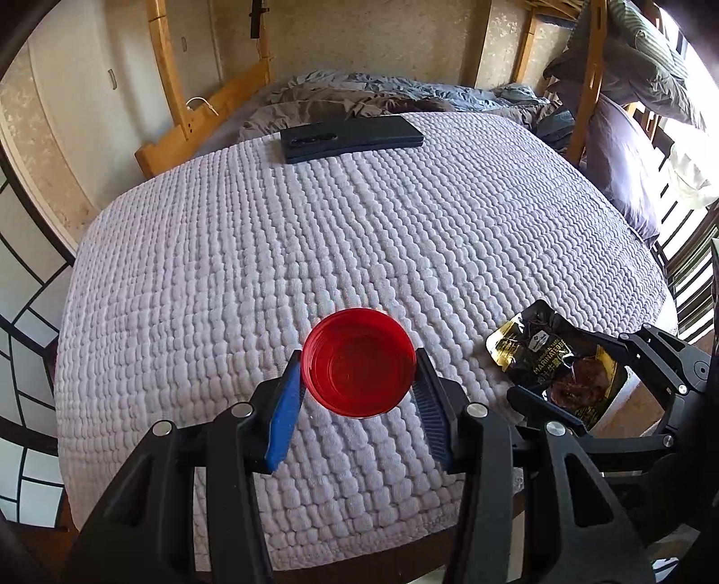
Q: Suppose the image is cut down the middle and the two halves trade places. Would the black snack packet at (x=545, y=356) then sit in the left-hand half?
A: yes
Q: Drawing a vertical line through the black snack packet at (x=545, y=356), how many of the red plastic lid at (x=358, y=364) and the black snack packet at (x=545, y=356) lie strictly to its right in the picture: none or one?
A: none
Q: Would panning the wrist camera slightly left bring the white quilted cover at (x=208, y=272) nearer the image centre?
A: yes
